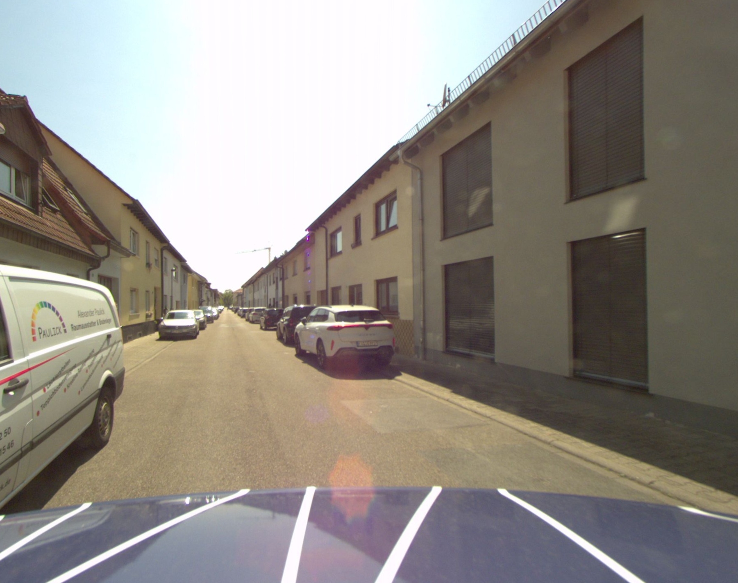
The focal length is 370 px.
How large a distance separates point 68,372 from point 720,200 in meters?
7.06

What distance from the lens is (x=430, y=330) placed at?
34.5 ft

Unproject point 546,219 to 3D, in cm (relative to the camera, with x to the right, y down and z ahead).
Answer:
(297, -123, 705)

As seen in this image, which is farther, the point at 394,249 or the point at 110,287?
the point at 110,287

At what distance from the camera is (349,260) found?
1692 cm

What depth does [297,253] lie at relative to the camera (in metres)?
26.6

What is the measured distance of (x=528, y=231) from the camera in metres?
7.39

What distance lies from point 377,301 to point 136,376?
849cm

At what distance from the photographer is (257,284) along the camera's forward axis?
219 ft

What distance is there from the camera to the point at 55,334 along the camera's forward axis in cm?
286

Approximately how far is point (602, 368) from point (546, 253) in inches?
80.6

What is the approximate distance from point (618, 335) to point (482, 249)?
3.20 m

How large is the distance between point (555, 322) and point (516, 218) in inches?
82.1

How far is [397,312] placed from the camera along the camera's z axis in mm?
13580

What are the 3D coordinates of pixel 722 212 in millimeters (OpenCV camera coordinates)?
(3871, -875, 4892)

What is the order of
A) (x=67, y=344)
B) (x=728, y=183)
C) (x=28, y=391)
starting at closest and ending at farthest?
(x=28, y=391), (x=67, y=344), (x=728, y=183)

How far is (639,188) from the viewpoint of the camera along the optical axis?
18.8ft

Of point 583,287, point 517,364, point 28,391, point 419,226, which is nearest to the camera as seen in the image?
point 28,391

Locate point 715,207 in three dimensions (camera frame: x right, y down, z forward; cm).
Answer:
(386, -94, 497)

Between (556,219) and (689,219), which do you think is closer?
(689,219)

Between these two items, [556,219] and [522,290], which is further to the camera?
[522,290]

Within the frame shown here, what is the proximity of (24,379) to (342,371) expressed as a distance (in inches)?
298

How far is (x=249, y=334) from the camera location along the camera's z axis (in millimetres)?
20797
